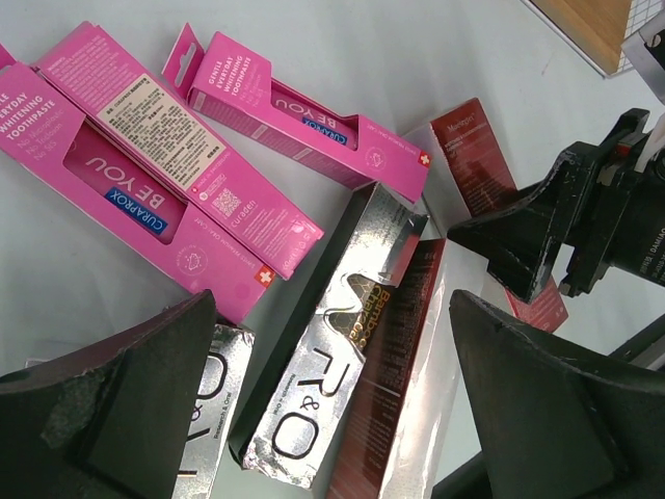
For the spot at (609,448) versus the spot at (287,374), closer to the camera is the spot at (609,448).
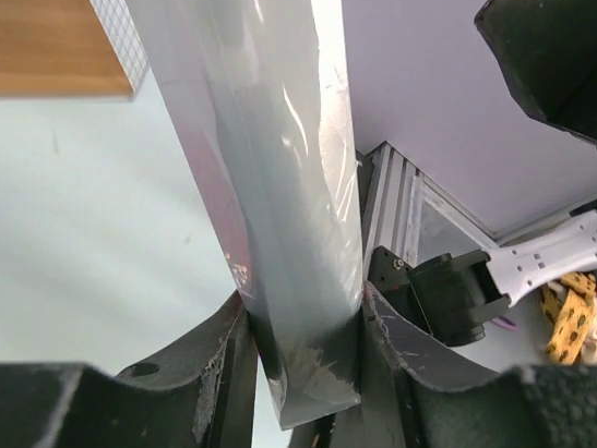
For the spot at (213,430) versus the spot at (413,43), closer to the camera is the spot at (213,430).
